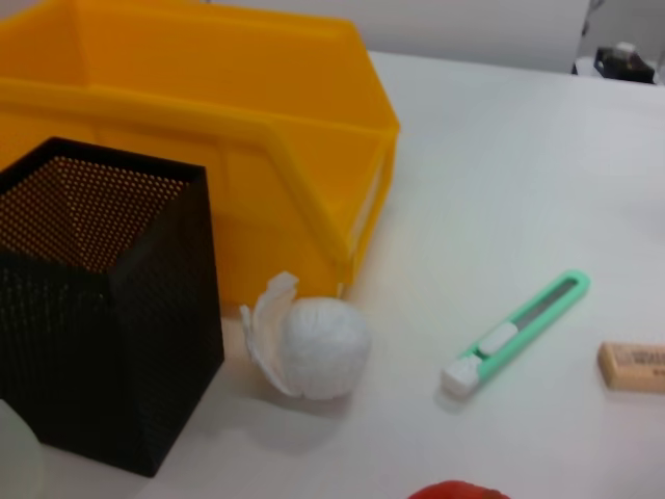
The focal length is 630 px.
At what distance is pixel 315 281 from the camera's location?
317 mm

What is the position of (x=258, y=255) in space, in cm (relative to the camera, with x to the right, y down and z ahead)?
(-3.4, 0.1, 31.5)

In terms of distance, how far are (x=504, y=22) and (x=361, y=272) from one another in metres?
0.413

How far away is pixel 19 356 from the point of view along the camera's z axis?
237 mm

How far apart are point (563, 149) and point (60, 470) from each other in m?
0.420

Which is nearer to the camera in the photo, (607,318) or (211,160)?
(211,160)

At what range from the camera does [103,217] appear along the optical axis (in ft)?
0.923

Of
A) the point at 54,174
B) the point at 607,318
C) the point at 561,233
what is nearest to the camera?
the point at 54,174

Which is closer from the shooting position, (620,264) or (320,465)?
(320,465)

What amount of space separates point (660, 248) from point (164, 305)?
31.7 cm

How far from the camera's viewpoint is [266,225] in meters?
0.301

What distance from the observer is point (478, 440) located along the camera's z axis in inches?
11.18

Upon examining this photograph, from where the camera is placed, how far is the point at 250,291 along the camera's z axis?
0.334m

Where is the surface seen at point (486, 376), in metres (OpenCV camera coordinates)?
(0.078, 0.061, 0.309)

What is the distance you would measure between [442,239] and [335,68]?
12.6 cm

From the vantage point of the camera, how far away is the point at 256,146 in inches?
10.72

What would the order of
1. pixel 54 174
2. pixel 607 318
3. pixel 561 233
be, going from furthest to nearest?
pixel 561 233, pixel 607 318, pixel 54 174

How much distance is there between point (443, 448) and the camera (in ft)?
0.918

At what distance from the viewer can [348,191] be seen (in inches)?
16.08

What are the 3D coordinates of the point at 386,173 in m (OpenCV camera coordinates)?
(0.037, -0.049, 0.393)

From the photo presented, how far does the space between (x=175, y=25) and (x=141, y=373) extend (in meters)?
0.235

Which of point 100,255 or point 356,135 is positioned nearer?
point 100,255

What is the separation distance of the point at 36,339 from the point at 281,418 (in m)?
0.113
